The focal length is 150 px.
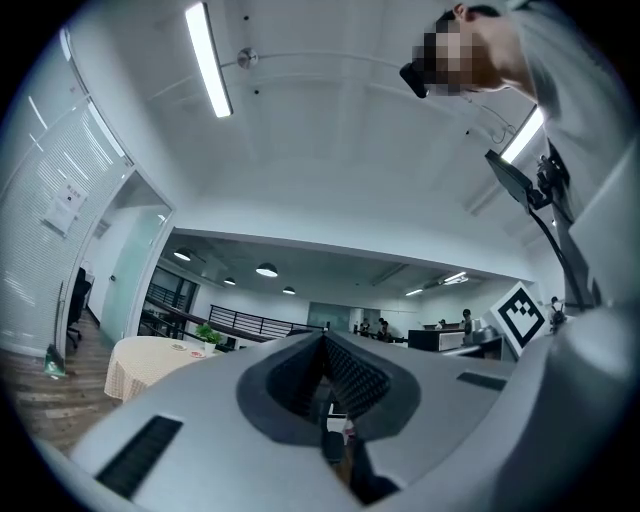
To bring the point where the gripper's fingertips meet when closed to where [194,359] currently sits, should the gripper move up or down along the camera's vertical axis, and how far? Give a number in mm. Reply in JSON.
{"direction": "down", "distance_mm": 752}

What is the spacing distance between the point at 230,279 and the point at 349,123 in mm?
7421

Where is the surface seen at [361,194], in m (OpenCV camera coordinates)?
(0.666, -0.959, 2.230)

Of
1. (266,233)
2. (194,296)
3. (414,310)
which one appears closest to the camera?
(266,233)

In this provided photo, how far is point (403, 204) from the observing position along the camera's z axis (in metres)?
2.205

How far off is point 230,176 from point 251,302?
6448 millimetres

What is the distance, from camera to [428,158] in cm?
194.6

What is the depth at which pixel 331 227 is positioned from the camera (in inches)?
77.51

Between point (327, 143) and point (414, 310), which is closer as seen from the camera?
point (327, 143)

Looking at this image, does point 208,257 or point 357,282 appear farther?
point 357,282

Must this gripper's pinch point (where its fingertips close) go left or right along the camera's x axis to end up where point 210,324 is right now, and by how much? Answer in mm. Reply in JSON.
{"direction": "left", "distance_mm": 1293}

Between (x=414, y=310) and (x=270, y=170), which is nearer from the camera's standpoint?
(x=270, y=170)

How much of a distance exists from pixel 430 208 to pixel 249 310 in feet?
26.741

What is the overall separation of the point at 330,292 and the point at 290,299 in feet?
6.665

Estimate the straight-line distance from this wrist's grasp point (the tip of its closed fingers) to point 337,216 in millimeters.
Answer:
2040

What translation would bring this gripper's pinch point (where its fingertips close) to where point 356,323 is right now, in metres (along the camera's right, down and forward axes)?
(1.787, 3.244, 6.660)

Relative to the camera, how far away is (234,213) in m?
2.029

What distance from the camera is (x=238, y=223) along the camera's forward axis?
6.416ft

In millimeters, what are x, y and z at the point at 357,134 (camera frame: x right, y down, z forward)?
(591, -1868, 1920)

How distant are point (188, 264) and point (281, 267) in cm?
397.7

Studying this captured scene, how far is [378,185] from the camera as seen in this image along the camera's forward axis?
2329 mm

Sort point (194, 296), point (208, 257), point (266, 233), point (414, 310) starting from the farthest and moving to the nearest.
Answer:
point (414, 310) > point (194, 296) > point (208, 257) > point (266, 233)

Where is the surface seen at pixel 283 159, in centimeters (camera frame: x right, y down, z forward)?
(-65.6, -176.6, 246.0)

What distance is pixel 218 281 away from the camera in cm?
697.4

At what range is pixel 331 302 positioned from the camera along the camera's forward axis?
280.23 inches

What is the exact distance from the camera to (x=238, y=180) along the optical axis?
90.70 inches

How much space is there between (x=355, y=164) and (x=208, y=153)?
2.728 metres
